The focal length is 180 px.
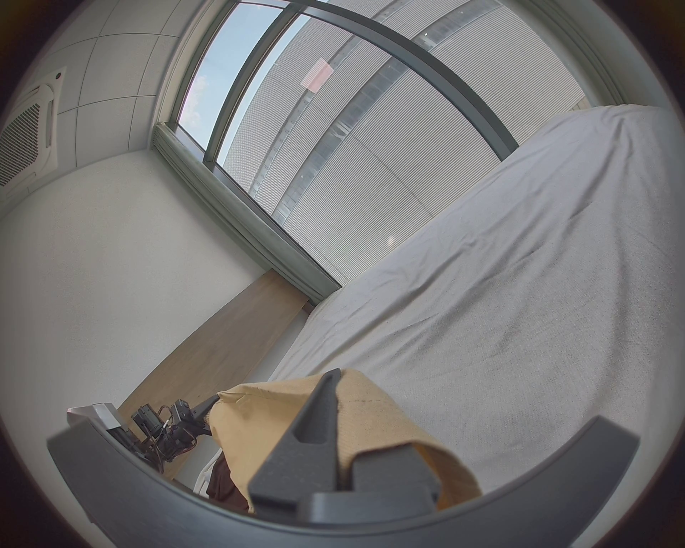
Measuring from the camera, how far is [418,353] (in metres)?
0.306

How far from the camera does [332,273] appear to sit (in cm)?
140.6

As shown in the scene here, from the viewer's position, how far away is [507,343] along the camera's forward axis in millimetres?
181

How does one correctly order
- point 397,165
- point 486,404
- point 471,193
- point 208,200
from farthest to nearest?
point 208,200 → point 397,165 → point 471,193 → point 486,404

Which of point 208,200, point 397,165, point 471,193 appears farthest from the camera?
point 208,200

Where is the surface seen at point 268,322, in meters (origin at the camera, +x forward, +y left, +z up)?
(1.142, 0.483, -0.315)

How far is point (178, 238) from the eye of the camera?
3.518 ft

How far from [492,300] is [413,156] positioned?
3.074ft

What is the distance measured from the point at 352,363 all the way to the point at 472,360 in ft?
0.995

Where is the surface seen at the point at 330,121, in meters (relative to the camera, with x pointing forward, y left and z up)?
(0.908, 0.068, 0.908)

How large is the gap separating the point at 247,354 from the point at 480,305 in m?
1.115

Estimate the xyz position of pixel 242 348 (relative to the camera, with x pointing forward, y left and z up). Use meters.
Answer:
(0.952, 0.577, -0.425)

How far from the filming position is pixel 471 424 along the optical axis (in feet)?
0.474

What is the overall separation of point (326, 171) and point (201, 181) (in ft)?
3.388

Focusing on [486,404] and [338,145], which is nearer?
[486,404]

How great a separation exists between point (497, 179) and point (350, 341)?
0.798 meters

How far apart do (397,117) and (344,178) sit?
1.533ft

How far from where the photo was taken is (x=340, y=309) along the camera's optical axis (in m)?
0.906

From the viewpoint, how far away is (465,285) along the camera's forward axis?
13.11 inches

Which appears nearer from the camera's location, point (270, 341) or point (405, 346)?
point (405, 346)

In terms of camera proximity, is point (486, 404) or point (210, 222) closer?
point (486, 404)

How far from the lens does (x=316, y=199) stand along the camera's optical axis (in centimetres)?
118.1

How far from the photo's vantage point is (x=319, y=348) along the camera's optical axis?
0.699m
